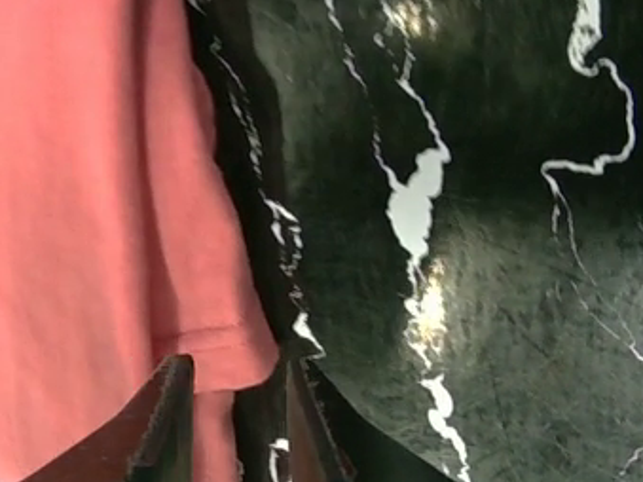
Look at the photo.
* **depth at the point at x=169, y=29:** 17.2 centimetres
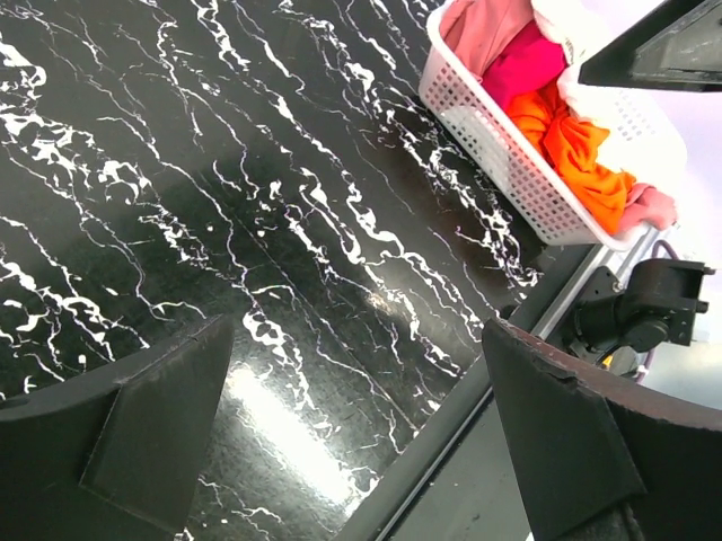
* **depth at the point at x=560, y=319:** 55.6 centimetres
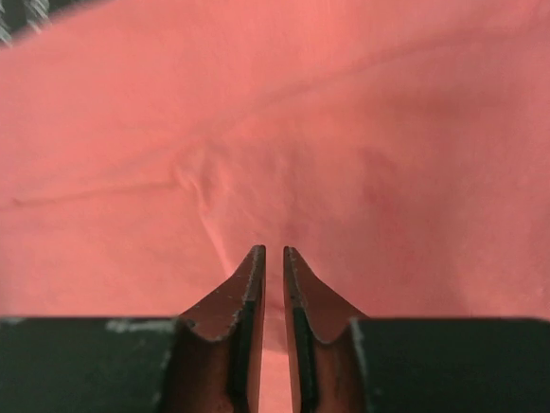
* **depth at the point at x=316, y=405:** 6.3 centimetres
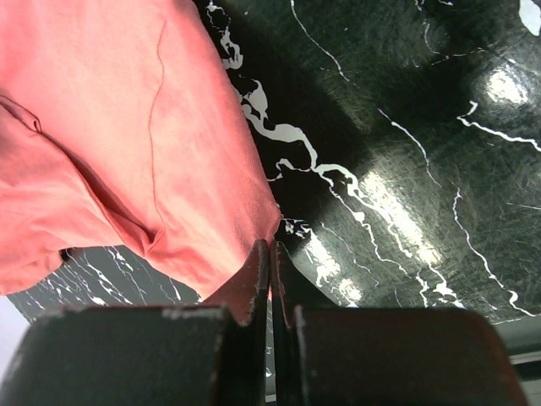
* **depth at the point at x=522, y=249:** 17.5 centimetres
